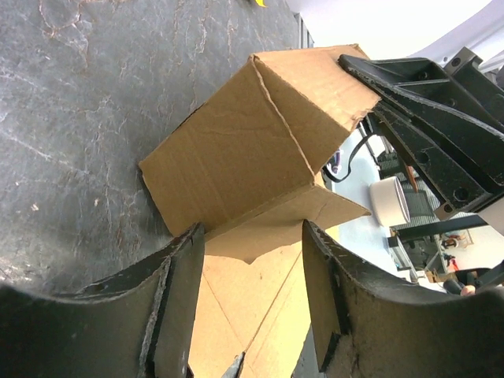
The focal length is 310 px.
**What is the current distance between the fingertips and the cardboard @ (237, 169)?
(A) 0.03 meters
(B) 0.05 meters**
(A)

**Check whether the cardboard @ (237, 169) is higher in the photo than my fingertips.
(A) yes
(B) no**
(A)

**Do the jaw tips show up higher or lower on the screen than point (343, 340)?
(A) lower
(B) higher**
(B)

